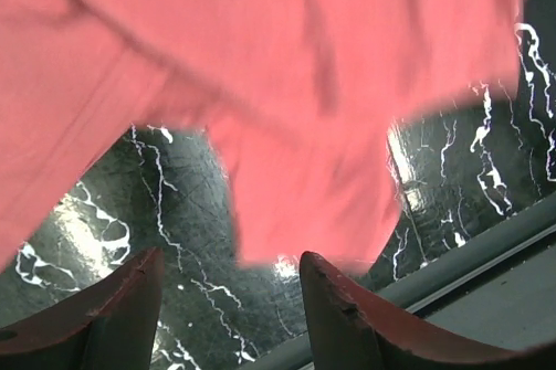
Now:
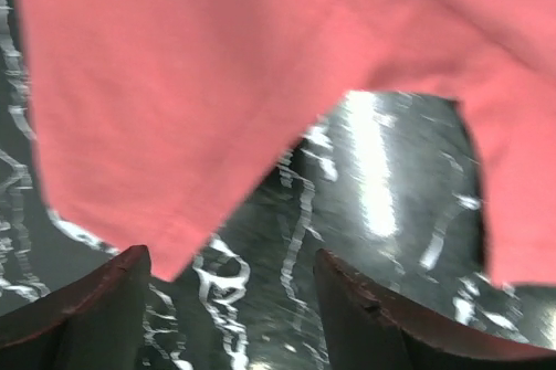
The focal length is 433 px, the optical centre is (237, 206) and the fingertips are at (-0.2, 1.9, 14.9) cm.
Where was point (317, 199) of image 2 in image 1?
[165, 159]
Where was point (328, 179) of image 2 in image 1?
[168, 142]
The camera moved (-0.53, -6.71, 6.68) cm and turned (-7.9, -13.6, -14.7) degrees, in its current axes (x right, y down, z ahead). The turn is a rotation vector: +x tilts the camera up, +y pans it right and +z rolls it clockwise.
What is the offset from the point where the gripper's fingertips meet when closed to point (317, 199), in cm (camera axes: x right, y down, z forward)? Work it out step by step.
Same point in image 1: (165, 159)
Lens distortion: small
Corrected for the turn = (165, 159) rotated by (7.9, 13.6, 14.7) degrees = (289, 94)
Parallax in y = 94 - 199 = -105 px
Pixels from centre = 94 - 206 = -112 px
Depth = (focal length * move down - pixels from centre * move ahead) / parallax = (433 * (-6.71) - (-112) * 6.68) / (-105) = (-2905.43 - (-748.16)) / (-105) = -2157.27 / (-105) = 20.5 cm
Right of the camera = (x - centre x) * depth / focal length = (317 - 237) * 20.5 / 433 = 3.8 cm
Down from the camera = (y - centre y) * depth / focal length = (199 - 206) * 20.5 / 433 = -0.3 cm
From the fingertips = (right, down, depth) - fingertips = (3.8, -0.3, 20.5) - (-0.2, 1.9, 14.9) = (4.0, -2.2, 5.6) cm
Between the fingers? no
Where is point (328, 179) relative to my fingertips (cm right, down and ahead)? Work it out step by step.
Same point in image 1: (168, 142)
Lens distortion: small
Corrected for the turn = (168, 142) rotated by (7.9, 13.6, 14.7) degrees = (297, 77)
Parallax in y = 77 - 179 = -102 px
Pixels from centre = 77 - 206 = -129 px
Depth = (focal length * move down - pixels from centre * move ahead) / parallax = (433 * (-6.71) - (-129) * 6.68) / (-102) = (-2905.43 - (-861.72)) / (-102) = -2043.71 / (-102) = 20.0 cm
Right of the camera = (x - centre x) * depth / focal length = (328 - 237) * 20.0 / 433 = 4.2 cm
Down from the camera = (y - centre y) * depth / focal length = (179 - 206) * 20.0 / 433 = -1.2 cm
From the fingertips = (right, down, depth) - fingertips = (4.2, -1.2, 20.0) - (-0.2, 1.9, 14.9) = (4.4, -3.1, 5.1) cm
Between the fingers? no
